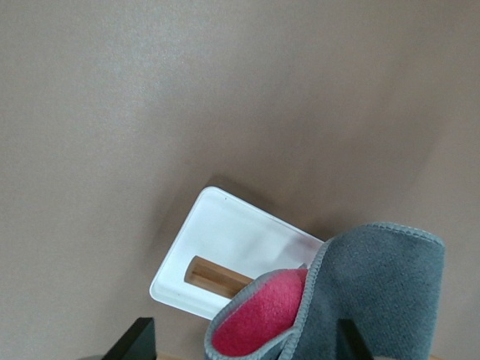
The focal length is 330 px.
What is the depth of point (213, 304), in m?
0.280
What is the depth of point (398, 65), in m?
0.269
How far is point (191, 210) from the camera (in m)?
0.254
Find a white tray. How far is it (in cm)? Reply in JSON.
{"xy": [225, 230], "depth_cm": 26.4}
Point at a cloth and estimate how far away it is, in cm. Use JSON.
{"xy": [375, 275], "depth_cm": 17.5}
